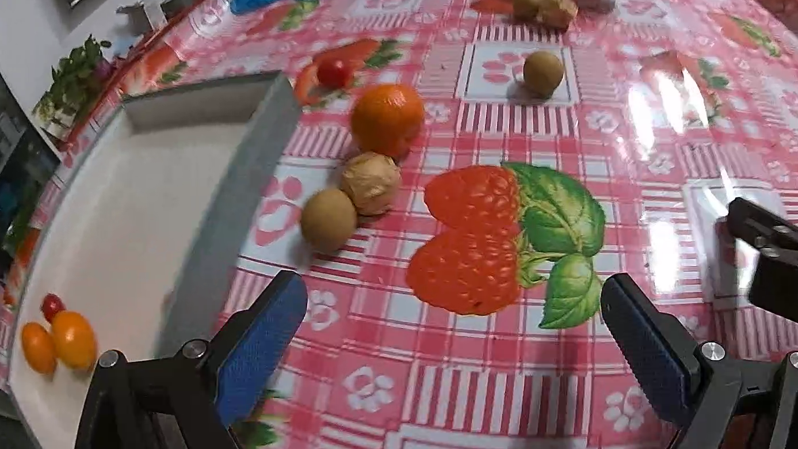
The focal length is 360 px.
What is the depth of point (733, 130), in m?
0.177
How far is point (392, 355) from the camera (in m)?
0.123
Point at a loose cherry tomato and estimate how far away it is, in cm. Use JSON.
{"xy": [333, 70], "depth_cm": 22.5}
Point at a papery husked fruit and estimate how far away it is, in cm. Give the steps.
Position in the image: (369, 183)
Opposite edges: (356, 211), (381, 154)
Size in pixels = √((381 - 356)² + (211 - 154)²) = 62 px
True size ≈ 2.7 cm
Distance = focal length × true size / size in pixels = 360 × 2.7 / 62 = 15.7 cm
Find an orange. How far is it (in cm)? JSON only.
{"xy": [388, 120], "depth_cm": 16.2}
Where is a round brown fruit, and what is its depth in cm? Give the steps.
Position in the image: (328, 219)
Opposite edges: (307, 199), (347, 240)
Size in pixels = √((347 - 307)² + (240 - 199)²) = 57 px
True size ≈ 2.4 cm
Distance = focal length × true size / size in pixels = 360 × 2.4 / 57 = 15.2 cm
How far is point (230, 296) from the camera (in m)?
0.141
